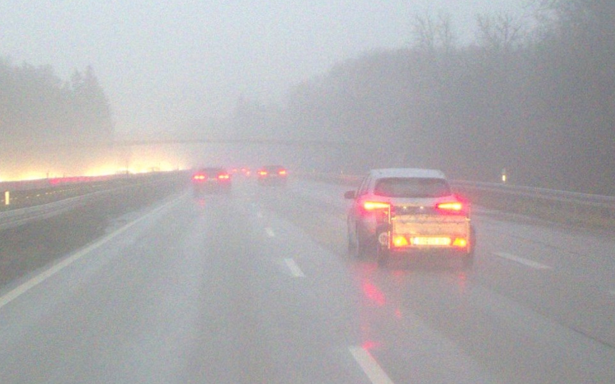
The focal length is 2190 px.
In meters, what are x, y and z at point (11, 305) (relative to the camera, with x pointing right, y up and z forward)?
(-3.17, -1.21, 23.37)

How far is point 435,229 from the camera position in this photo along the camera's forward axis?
3195 cm

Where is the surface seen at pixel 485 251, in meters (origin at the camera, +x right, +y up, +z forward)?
(2.59, -0.85, 31.99)

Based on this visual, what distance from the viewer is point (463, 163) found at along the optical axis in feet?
105

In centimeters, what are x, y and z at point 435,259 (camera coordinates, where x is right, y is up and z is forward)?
(186, -98, 3191)

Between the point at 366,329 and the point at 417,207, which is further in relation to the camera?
the point at 417,207

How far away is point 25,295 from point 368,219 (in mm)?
8509

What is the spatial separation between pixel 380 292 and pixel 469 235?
5.06 ft

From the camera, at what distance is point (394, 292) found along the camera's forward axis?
31881 millimetres

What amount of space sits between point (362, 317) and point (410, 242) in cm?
134

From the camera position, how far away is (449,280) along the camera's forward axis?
32.0 metres

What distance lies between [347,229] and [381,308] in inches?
49.1

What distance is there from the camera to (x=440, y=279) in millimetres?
31957

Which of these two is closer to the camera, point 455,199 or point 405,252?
point 405,252

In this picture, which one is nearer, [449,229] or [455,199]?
[449,229]

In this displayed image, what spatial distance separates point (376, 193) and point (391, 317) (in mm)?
1811

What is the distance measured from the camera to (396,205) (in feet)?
105

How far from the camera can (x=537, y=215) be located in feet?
105

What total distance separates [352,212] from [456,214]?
352 cm

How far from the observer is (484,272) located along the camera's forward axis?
31954mm

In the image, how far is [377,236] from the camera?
32.0 meters
